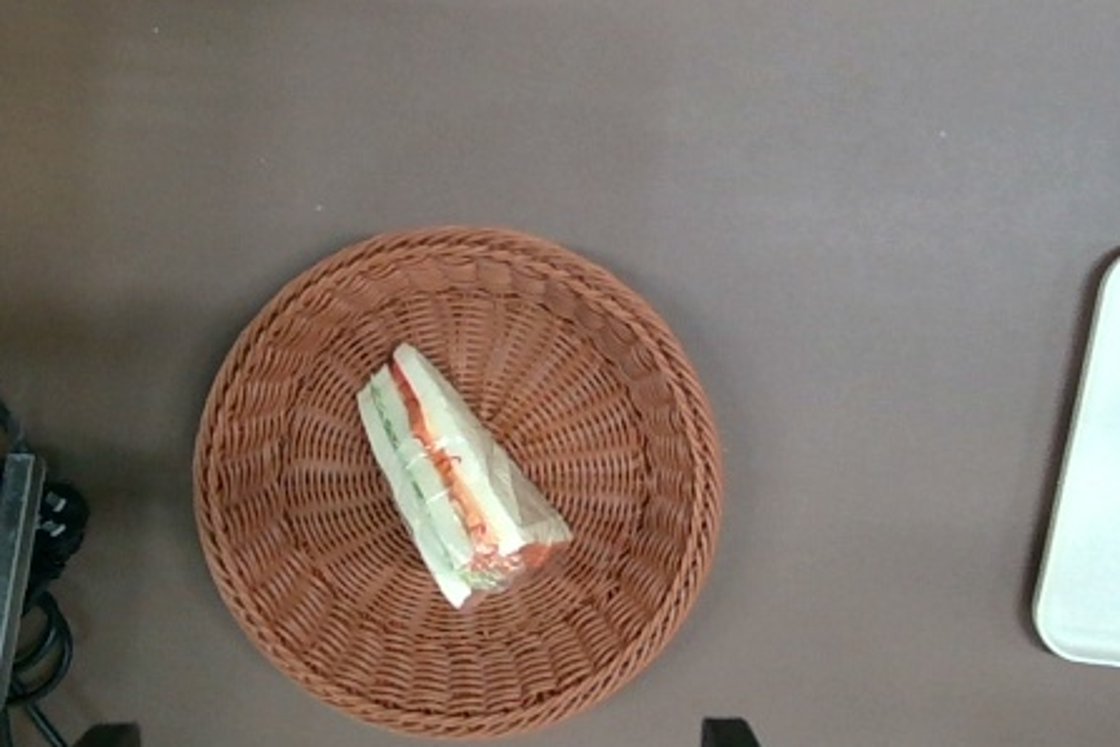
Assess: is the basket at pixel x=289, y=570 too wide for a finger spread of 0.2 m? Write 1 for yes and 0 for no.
1

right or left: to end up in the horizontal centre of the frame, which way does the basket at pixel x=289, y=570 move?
right

